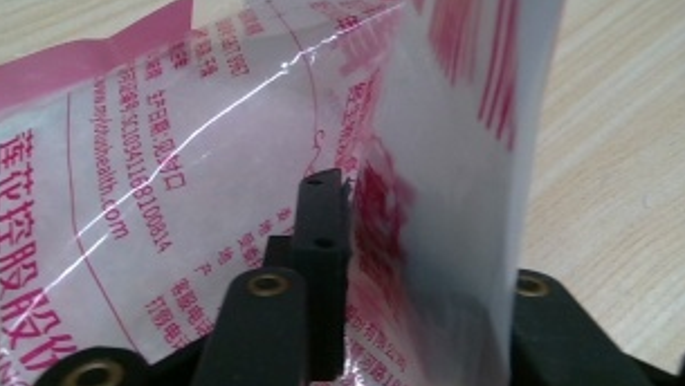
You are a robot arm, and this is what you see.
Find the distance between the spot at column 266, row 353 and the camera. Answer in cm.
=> about 6 cm
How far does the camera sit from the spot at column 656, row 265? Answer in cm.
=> about 14 cm
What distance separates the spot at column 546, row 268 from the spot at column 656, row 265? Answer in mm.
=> about 34 mm
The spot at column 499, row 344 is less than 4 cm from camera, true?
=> no
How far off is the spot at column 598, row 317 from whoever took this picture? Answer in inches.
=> about 5 in
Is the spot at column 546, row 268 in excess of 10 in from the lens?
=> no
